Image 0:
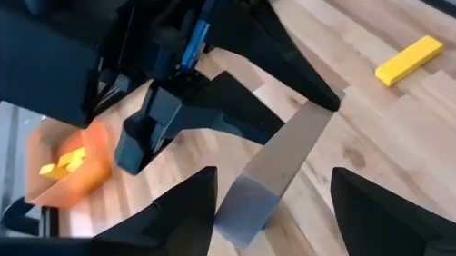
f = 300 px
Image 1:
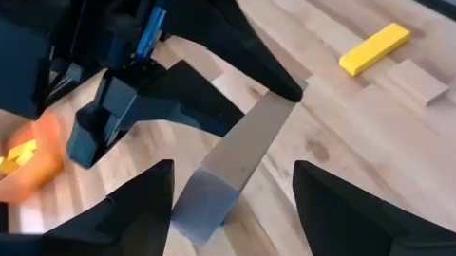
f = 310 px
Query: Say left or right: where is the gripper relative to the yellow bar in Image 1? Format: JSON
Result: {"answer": "left"}
